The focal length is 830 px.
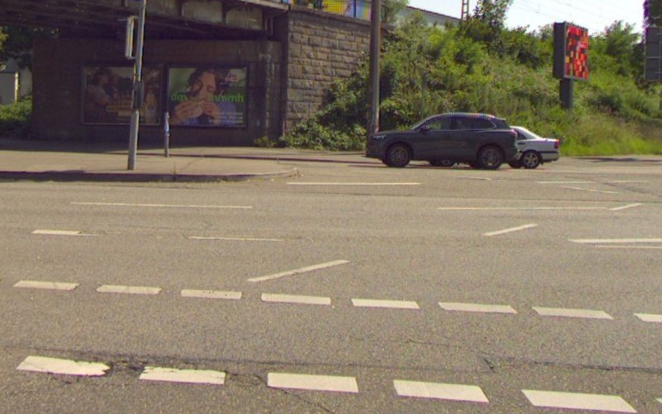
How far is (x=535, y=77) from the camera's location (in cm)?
4921

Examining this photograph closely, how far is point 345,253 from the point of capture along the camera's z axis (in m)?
8.95

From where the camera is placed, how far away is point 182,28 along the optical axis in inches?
1483

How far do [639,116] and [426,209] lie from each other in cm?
4707

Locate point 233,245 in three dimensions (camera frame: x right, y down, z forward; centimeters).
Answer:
(-107, 41, 911)

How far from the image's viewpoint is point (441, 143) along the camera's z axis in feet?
85.2

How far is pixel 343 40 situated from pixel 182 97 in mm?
9188

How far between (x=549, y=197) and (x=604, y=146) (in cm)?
2677

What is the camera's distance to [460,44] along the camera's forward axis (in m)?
44.3

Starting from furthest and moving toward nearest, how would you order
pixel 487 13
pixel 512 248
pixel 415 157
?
1. pixel 487 13
2. pixel 415 157
3. pixel 512 248

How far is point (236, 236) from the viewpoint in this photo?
32.5 ft

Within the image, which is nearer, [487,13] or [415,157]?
[415,157]

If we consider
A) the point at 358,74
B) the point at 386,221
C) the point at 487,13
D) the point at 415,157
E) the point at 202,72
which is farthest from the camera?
the point at 487,13

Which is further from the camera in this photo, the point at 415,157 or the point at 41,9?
the point at 41,9

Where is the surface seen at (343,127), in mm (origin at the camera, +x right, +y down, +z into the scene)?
(519, -3520, 38438)

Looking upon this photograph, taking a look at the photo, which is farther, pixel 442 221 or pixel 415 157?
pixel 415 157

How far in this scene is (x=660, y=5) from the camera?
186 feet

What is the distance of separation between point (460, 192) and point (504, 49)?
38711mm

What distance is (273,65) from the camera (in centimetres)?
3691

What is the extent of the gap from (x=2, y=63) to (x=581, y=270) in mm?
56722

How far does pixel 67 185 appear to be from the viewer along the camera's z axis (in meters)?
15.2

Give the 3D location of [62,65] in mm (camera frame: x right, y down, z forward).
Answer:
(-12177, -6157, 36026)

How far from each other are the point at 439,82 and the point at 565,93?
877 centimetres
